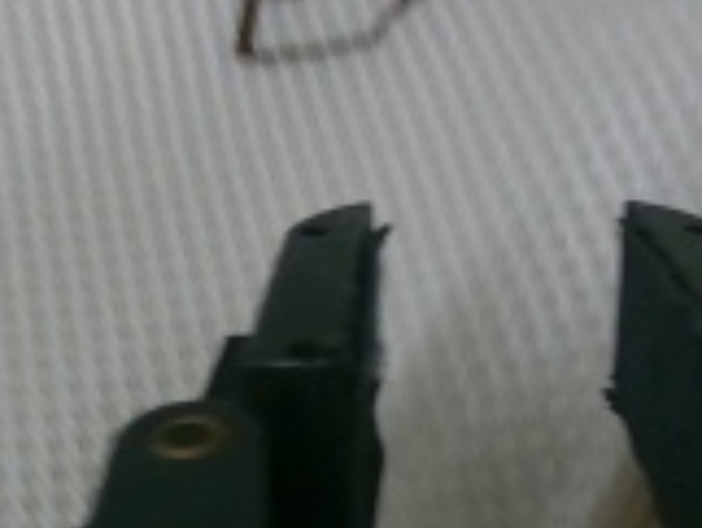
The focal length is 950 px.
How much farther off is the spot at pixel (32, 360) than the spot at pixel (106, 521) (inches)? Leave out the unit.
3
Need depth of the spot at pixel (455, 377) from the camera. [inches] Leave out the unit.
5
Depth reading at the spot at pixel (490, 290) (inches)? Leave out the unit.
6
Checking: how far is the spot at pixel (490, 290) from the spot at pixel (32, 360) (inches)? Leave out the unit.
3
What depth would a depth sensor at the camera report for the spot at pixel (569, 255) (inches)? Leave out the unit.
6
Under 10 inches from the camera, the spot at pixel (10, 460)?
yes
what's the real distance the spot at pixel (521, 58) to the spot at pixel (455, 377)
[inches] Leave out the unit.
2
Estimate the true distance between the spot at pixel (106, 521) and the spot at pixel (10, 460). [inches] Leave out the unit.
3
